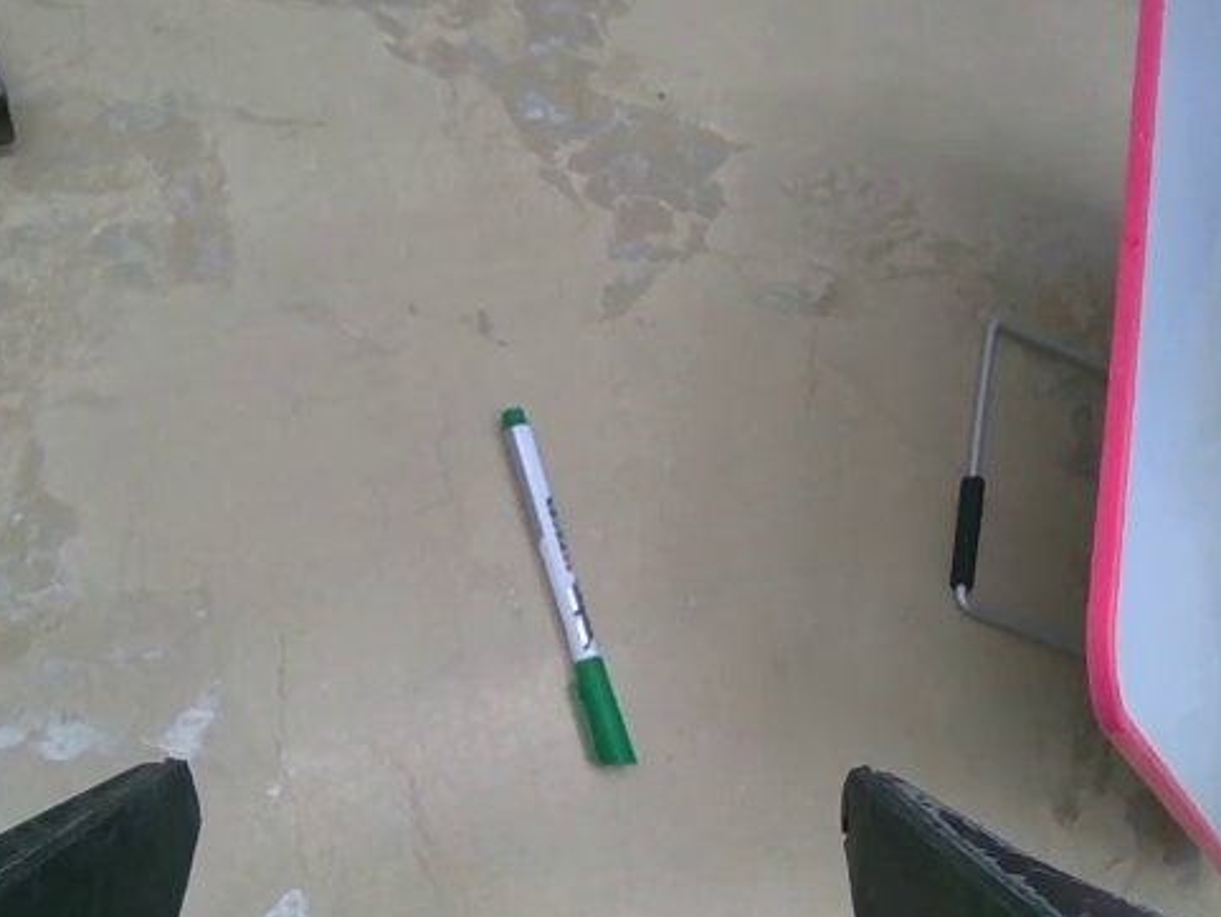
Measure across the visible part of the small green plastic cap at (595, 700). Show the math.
Actual size ≈ 4.0 cm
Edges: (583, 663), (617, 766)
Size in the image = √((617 - 583)² + (766 - 663)²) = 108 px
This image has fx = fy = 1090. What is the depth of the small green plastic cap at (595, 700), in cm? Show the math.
Depth = focal length × actual size / size in the image = 1090 × 4.0 / 108 = 40.4 cm
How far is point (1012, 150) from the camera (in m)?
0.56
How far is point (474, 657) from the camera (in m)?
0.40
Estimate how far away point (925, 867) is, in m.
0.11
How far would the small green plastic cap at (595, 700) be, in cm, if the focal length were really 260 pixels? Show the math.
Depth = focal length × actual size / size in the image = 260 × 4.0 / 108 = 9.6 cm
